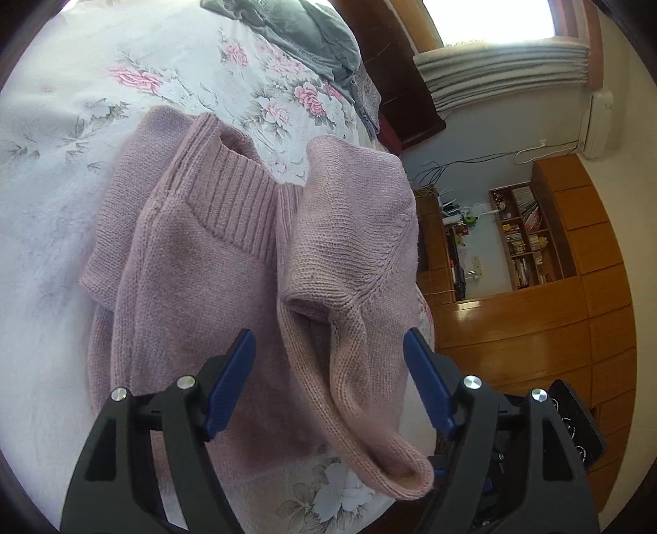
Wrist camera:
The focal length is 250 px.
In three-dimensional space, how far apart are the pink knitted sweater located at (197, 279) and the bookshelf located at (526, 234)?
2.896m
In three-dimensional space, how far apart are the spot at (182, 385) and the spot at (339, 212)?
0.126m
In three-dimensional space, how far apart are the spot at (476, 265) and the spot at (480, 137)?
1.361m
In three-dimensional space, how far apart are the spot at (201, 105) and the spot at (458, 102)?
1.762m
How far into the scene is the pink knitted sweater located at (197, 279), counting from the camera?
0.138m
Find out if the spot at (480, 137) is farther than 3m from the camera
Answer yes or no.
no
